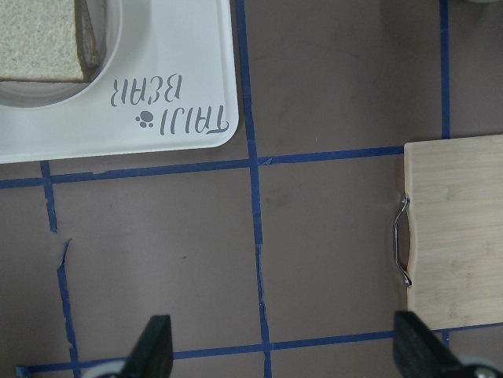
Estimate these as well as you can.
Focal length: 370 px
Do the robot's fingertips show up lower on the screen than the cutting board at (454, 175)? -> yes
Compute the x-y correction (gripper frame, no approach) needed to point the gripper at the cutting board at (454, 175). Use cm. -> right 22.9 centimetres, up 4.3 centimetres
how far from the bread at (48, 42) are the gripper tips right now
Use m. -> 0.371 metres
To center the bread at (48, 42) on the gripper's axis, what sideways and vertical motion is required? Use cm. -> left 22.3 centimetres, up 18.3 centimetres
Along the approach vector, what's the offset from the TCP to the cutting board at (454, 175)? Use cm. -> 28.5 centimetres
